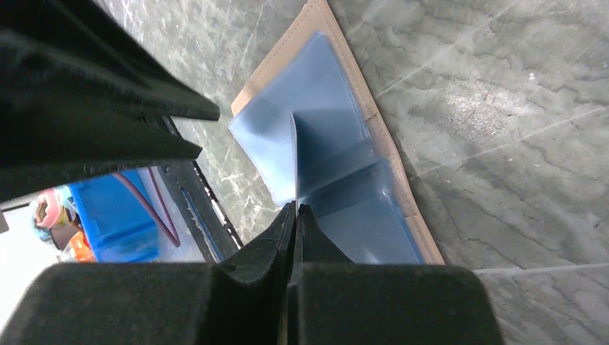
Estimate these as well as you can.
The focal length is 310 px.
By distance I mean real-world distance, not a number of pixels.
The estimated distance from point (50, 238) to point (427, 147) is 137.1 in.
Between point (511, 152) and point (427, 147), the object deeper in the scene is point (427, 147).
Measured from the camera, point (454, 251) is 4.7 in away.
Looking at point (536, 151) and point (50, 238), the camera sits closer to point (536, 151).
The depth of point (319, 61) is 5.7 in.
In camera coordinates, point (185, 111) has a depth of 5.7 in.
